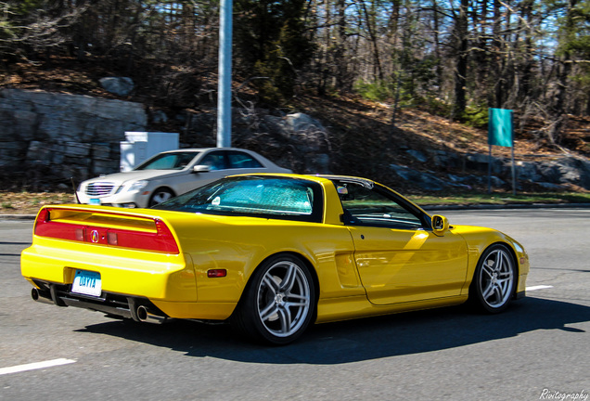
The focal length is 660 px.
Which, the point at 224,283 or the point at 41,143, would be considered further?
the point at 41,143

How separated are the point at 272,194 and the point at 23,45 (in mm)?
20948

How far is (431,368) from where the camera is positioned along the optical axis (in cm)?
462

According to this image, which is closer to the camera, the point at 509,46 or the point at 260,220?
the point at 260,220

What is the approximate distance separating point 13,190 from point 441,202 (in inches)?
518

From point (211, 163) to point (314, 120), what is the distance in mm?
12571

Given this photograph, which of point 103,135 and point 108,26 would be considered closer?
point 103,135

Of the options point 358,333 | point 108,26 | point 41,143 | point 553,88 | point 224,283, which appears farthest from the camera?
point 553,88

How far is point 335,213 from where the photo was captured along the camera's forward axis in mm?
5375

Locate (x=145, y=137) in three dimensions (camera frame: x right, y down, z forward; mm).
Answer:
(-4145, -1732, 18391)

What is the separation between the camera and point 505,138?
90.4 feet

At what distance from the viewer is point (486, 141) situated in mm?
33594

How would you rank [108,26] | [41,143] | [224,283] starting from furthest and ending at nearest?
[108,26]
[41,143]
[224,283]

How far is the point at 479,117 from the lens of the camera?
35.9 meters

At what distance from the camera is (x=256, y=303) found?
4.74m

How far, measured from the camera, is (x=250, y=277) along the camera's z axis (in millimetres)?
4738

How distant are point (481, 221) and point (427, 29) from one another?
23215mm

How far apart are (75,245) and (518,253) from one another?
428cm

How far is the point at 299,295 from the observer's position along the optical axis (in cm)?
502

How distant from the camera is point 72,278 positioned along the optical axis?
483cm

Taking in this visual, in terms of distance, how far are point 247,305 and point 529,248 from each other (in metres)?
8.56

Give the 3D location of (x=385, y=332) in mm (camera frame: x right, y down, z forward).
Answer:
(765, 1119, 5625)

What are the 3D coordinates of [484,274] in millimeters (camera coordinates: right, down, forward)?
(1838, 715, 6441)
